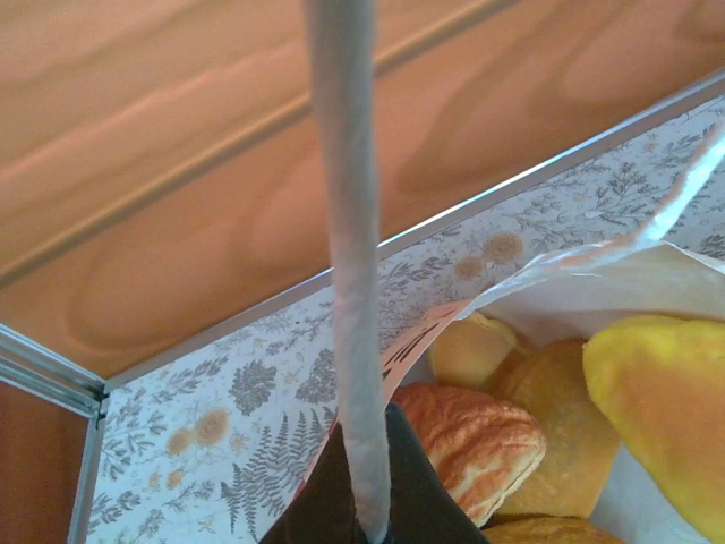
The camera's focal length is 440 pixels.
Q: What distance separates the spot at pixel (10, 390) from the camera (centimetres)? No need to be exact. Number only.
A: 52
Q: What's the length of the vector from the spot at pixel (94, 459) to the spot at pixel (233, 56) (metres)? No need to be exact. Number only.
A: 0.47
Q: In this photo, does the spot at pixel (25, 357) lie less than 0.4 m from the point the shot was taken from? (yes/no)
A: no
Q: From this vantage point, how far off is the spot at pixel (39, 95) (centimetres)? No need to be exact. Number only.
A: 36
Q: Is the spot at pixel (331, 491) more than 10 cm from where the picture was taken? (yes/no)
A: no
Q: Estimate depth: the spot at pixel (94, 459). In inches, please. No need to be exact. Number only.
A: 20
